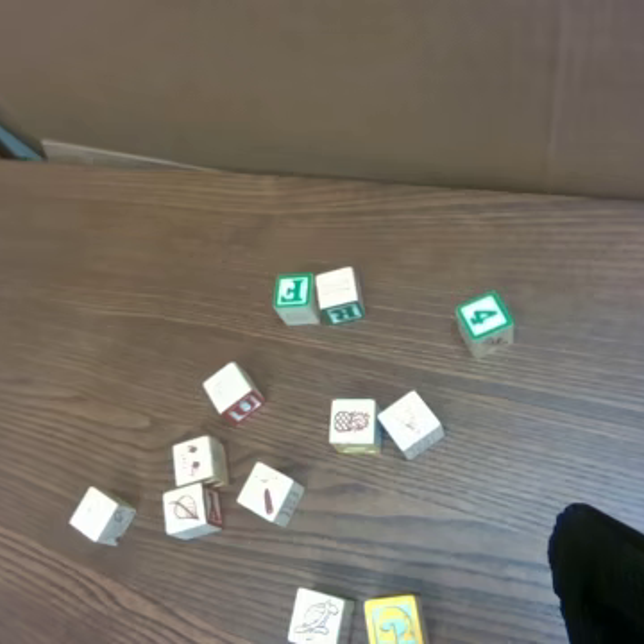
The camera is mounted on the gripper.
On which side of the gripper does the turtle drawing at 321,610 appear in the picture, right or left?
(A) right
(B) left
A
Which way across the photo must the yellow cube at 392,616 be dragged so that it reaches the pale cube at 269,494? Choose right or left.
(A) right
(B) left
B
In the image, does the pale cube at 269,494 appear up or down from the turtle drawing?
(A) down
(B) up
B
Does 30 centimetres of forward motion undershoot the turtle drawing, in terms of where the gripper's fingertips end up?
(A) Yes
(B) No
B
in the photo, does the yellow cube at 392,616 have to go down or up to get to the pale cube at 269,494?
(A) down
(B) up
B
